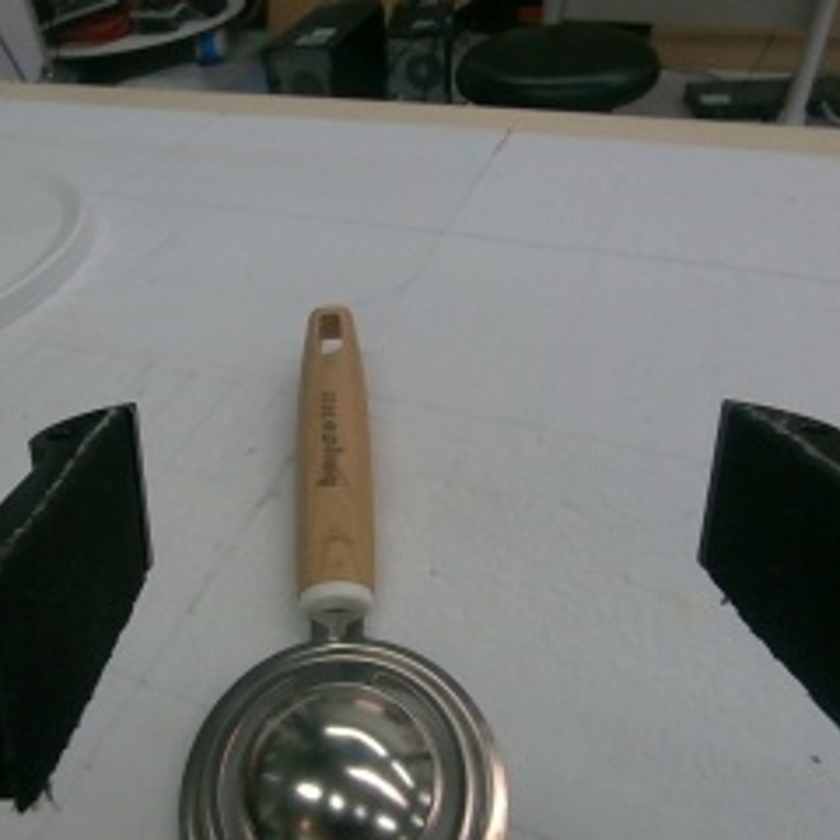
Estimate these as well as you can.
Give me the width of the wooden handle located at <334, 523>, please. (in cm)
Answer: Approximately 2.1 centimetres.
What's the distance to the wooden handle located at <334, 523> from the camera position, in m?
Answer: Approximately 0.212 metres.
